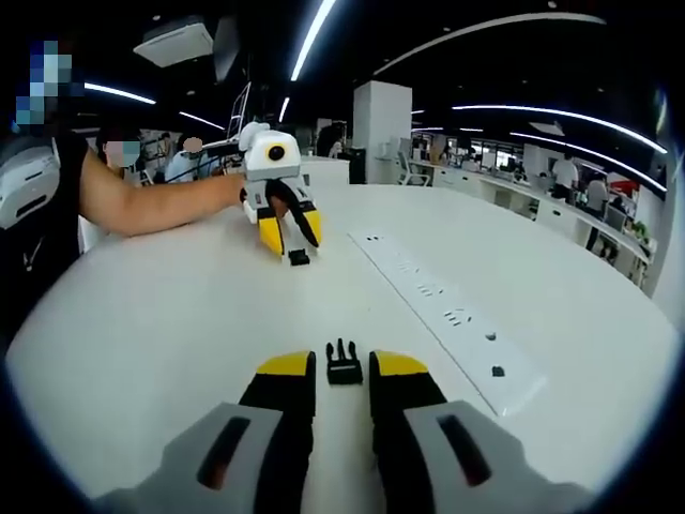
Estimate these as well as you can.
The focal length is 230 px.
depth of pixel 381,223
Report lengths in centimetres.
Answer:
37.2
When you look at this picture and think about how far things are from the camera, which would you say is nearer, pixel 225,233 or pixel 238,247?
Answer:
pixel 238,247
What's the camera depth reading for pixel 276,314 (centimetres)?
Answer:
16.9
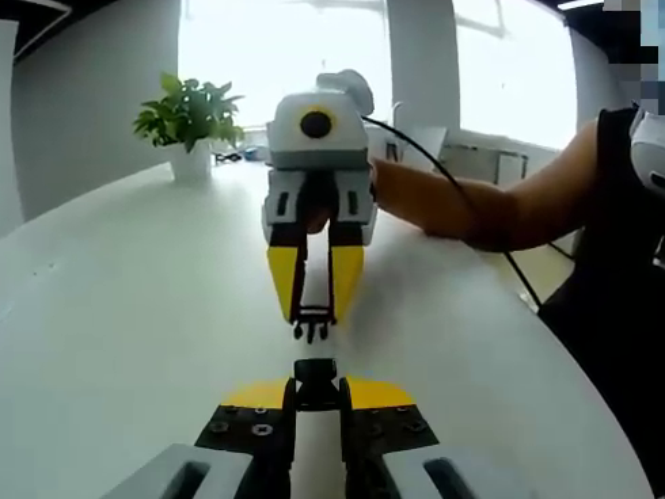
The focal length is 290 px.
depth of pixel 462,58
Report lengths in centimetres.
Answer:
186.5
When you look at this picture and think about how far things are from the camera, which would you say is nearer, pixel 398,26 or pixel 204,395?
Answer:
pixel 204,395
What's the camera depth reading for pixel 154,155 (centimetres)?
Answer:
198.3
